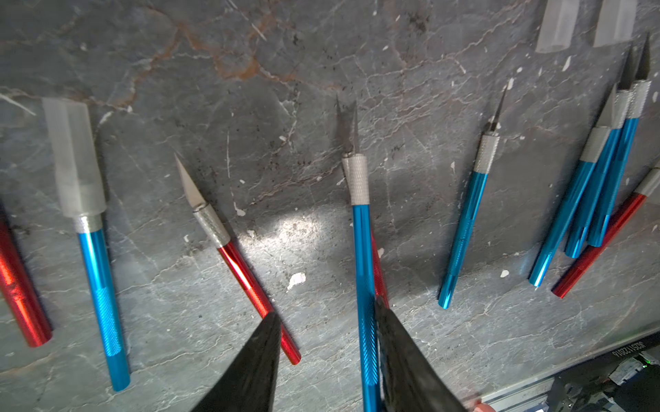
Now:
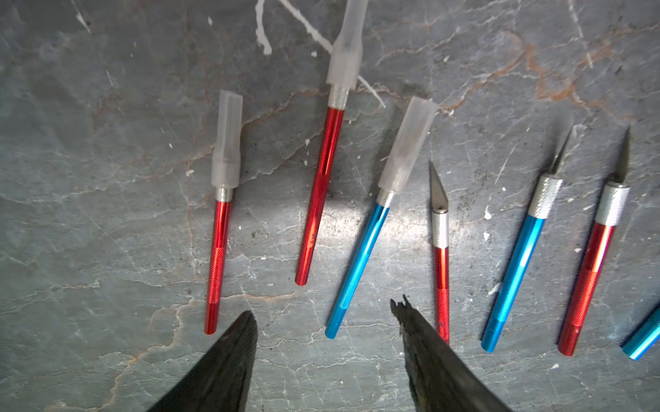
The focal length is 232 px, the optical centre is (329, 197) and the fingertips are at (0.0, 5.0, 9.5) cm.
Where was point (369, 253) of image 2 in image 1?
[113, 286]
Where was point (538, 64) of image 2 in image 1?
[203, 42]
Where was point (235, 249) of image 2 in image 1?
out of view
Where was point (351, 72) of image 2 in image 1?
out of view
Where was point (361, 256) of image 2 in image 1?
[97, 294]
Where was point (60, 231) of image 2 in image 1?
out of view
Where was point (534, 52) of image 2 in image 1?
[190, 28]
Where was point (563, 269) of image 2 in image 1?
[349, 245]
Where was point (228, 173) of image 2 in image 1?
out of view
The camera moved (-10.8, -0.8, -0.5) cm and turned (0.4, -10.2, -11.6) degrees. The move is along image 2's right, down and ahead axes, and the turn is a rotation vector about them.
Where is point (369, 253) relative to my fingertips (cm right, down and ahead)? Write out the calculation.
In image 1: (113, 286)
Lens distortion: small
With the camera's turn undone = (113, 286) rotated by (-0.4, 10.2, 11.6) degrees = (168, 240)
Disparity in x = 168 - 369 = -201 px
Pixels from centre = 168 - 329 = -161 px
Depth = (focal length · move right - pixels from centre · move ahead) / disparity = (232 · (-10.8) - (-161) · (-0.5)) / (-201) = (-2505.6 - 80.5) / (-201) = -2586.1 / (-201) = 12.9 cm
Right of the camera ≈ 2.3 cm
Down from the camera ≈ 2.9 cm
From the fingertips = (right, down, depth) - fingertips = (2.3, 2.9, 12.9) - (0.0, 5.0, 9.5) = (2.3, -2.1, 3.4) cm
Would closing now pinch that exact spot? no
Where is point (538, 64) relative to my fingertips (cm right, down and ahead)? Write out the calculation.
In image 1: (203, 42)
Lens distortion: small
With the camera's turn undone = (203, 42) rotated by (-0.4, 10.2, 11.6) degrees = (283, 37)
Disparity in x = 283 - 538 = -255 px
Pixels from centre = 283 - 329 = -46 px
Depth = (focal length · move right - pixels from centre · move ahead) / disparity = (232 · (-10.8) - (-46) · (-0.5)) / (-255) = (-2505.6 - 23) / (-255) = -2528.6 / (-255) = 9.9 cm
Right of the camera ≈ 9.0 cm
Down from the camera ≈ -5.3 cm
From the fingertips = (right, down, depth) - fingertips = (9.0, -5.3, 9.9) - (0.0, 5.0, 9.5) = (9.0, -10.3, 0.4) cm
Would closing now pinch that exact spot? no
